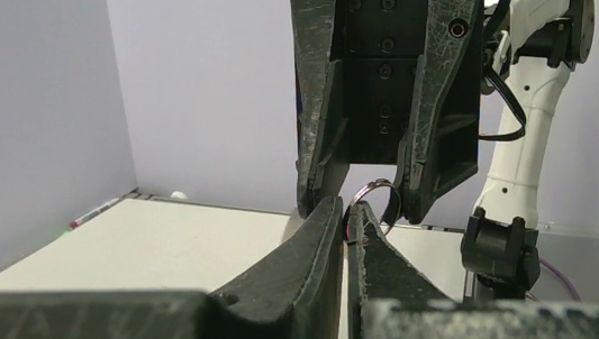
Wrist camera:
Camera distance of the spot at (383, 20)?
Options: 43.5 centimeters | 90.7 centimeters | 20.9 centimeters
20.9 centimeters

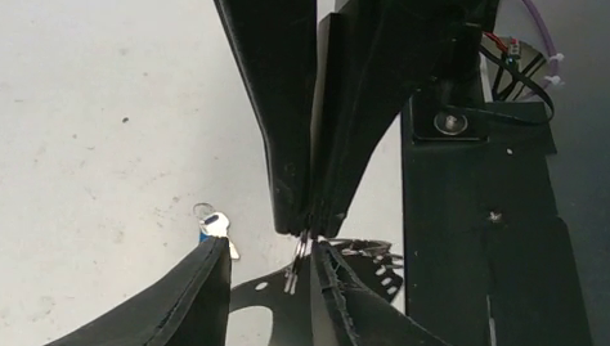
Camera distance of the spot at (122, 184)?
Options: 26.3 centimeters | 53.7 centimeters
53.7 centimeters

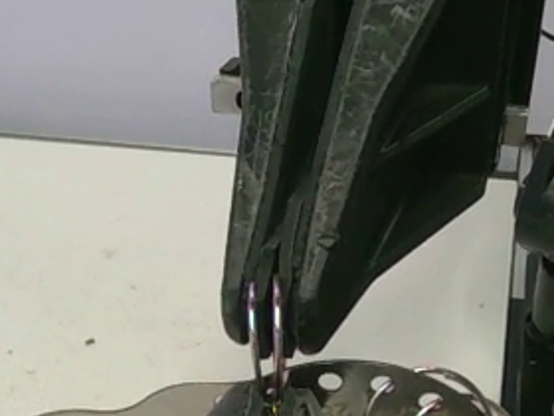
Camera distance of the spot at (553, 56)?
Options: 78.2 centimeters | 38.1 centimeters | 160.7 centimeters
78.2 centimeters

